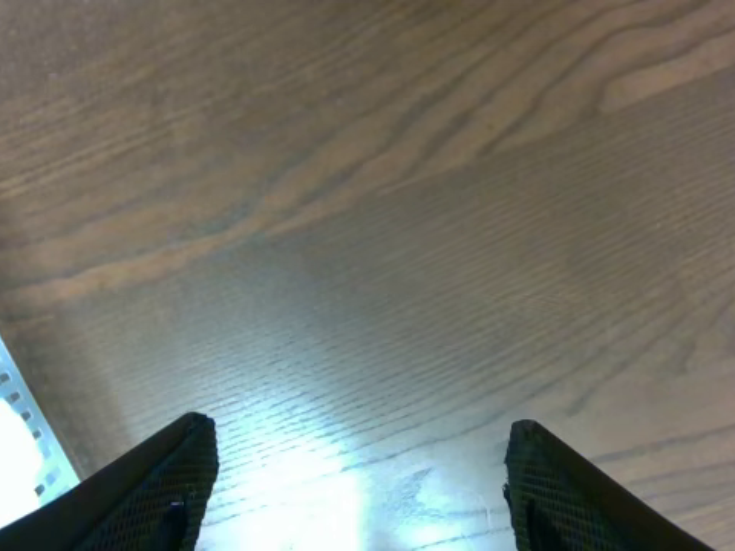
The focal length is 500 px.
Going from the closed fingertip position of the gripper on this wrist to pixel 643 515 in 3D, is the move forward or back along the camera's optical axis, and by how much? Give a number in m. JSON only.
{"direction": "back", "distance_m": 0.032}

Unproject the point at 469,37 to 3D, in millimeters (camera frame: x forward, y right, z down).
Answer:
(296, 61, -142)

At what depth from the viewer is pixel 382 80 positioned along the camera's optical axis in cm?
29.8

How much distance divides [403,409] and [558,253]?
14.1 cm

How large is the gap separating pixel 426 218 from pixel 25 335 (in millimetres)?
264

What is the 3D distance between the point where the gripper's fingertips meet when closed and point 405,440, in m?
0.25

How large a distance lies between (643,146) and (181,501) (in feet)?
1.07

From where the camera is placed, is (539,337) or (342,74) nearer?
(342,74)

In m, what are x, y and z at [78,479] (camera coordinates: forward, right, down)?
(0.323, -0.191, 0.135)

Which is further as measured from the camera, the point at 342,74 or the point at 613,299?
the point at 613,299

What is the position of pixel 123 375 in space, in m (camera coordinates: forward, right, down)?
(0.315, -0.157, 0.064)

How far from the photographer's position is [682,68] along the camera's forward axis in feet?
1.00

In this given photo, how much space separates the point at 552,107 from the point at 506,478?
9.51 inches

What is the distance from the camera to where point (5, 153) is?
11.58 inches

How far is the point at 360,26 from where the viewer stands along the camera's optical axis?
0.961 feet

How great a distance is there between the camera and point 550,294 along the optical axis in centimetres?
31.9

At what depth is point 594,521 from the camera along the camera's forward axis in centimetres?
6.6

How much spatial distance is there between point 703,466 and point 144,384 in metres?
0.38

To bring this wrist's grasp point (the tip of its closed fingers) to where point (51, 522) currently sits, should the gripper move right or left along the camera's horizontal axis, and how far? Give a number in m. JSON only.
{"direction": "left", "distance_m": 0.035}

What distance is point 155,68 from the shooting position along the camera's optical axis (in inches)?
11.46

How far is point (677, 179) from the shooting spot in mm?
313

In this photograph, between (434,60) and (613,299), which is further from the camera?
(613,299)

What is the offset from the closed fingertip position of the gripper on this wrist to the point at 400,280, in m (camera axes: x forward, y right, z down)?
(0.219, 0.023, -0.031)

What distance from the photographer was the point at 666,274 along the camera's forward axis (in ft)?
1.05

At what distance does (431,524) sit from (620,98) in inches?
11.84
